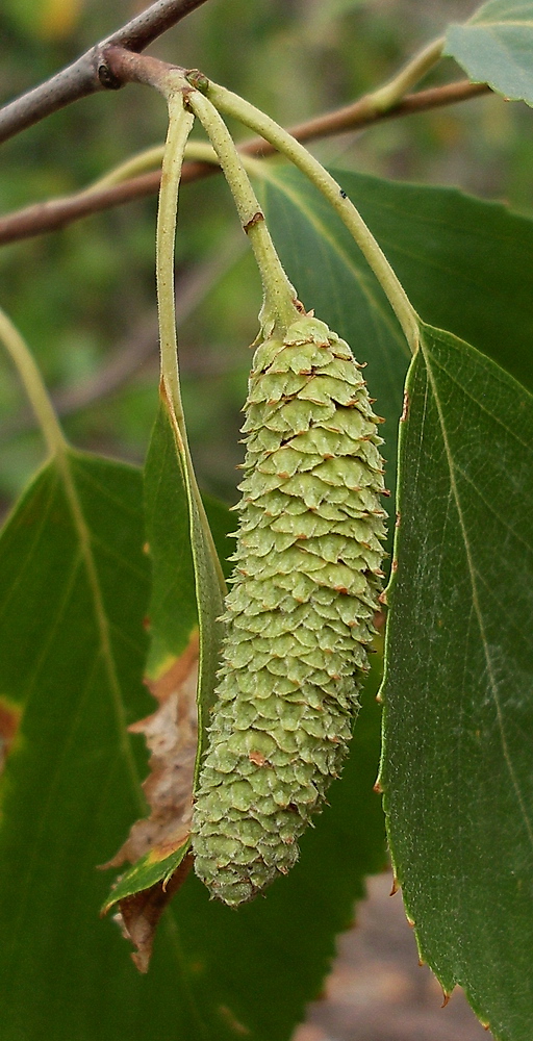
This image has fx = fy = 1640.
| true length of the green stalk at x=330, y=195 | 1.7 centimeters |
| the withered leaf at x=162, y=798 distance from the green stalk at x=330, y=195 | 3.4 centimeters |
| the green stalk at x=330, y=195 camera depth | 8.4 centimeters |
